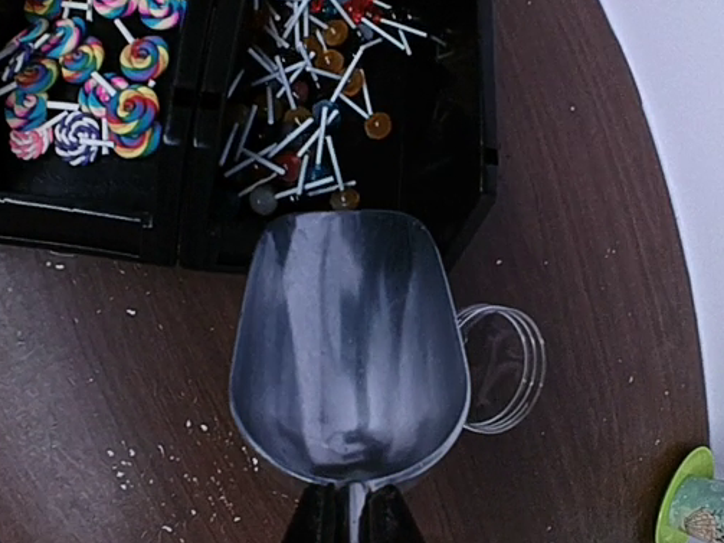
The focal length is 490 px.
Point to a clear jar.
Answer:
(511, 369)

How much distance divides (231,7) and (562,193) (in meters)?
0.336

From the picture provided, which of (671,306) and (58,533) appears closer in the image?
(58,533)

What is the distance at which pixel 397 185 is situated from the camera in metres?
0.270

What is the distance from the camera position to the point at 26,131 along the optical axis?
0.628 ft

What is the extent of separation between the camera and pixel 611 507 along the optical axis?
1.459 feet

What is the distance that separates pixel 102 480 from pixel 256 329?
0.715ft

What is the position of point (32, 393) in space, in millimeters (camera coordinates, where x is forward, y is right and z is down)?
(235, -192, 75)

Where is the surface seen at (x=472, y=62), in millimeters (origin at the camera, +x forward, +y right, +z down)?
(203, 51, -93)

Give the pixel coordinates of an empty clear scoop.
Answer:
(350, 347)

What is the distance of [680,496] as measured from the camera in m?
0.489

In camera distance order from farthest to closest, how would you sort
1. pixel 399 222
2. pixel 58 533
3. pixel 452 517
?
1. pixel 452 517
2. pixel 58 533
3. pixel 399 222

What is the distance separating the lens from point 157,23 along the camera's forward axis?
0.215 metres

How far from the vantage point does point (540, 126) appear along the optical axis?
15.68 inches

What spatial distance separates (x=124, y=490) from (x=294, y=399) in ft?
0.728

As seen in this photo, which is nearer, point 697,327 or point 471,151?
point 471,151

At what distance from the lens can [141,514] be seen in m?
0.260

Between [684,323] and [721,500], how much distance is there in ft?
0.749

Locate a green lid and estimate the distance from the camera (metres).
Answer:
(670, 510), 0.489 metres

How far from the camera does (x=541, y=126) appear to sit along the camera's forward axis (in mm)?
398
